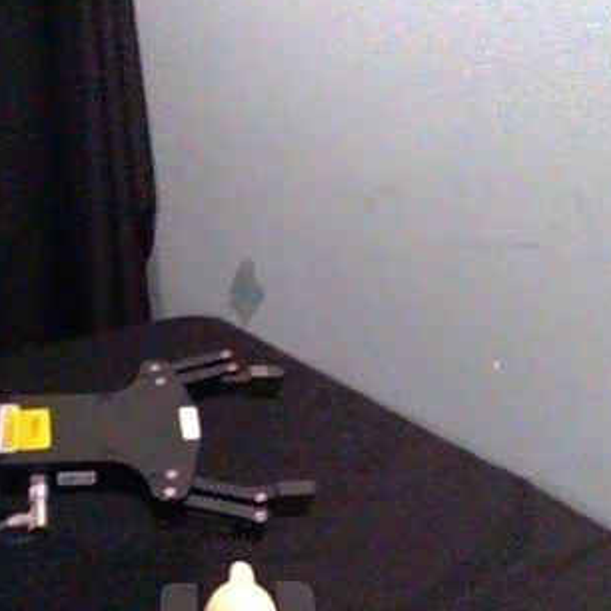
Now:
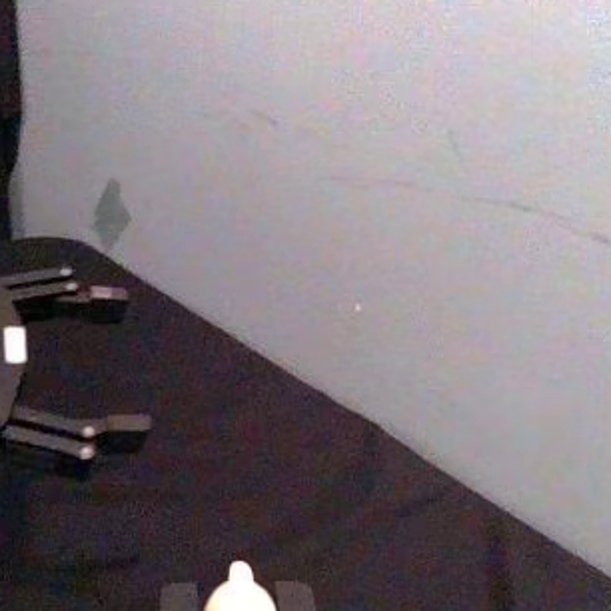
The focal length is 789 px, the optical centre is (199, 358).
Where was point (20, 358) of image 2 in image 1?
[195, 435]
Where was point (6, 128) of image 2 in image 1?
[143, 218]
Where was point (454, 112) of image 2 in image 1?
[577, 176]
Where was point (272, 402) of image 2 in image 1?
[418, 461]
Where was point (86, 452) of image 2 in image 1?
[260, 516]
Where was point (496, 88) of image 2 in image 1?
out of view
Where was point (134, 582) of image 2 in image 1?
out of view
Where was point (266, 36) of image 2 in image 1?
[386, 119]
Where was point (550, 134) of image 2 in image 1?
out of view
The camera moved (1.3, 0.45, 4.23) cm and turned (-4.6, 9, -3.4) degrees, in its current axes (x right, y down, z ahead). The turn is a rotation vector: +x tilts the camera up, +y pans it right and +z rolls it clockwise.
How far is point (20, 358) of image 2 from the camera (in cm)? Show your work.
In image 1: (195, 435)
Lens distortion: small
With the camera's turn undone = (195, 435) rotated by (4.6, -9, 3.4) degrees = (68, 368)
Parallax in x = 68 − 20 = 48 px
Pixels from centre = 68 − 199 = -131 px
Depth = (focal length × move right − pixels from centre × move ahead) ÷ parallax = (789 × 1.3 − (-131) × 4.23) ÷ 48 = (1025.7 − (-554.13)) ÷ 48 = 1579.83 ÷ 48 = 32.9 cm
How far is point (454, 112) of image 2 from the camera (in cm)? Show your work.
In image 1: (577, 176)
Lens distortion: small
With the camera's turn undone = (577, 176) rotated by (4.6, -9, 3.4) degrees = (451, 140)
Parallax in y = 140 − 112 = 28 px
Pixels from centre = 140 − 358 = -218 px
Depth = (focal length × move down − pixels from centre × move ahead) ÷ parallax = (789 × 0.45 − (-218) × 4.23) ÷ 28 = (355.05 − (-922.14)) ÷ 28 = 1277.19 ÷ 28 = 45.6 cm
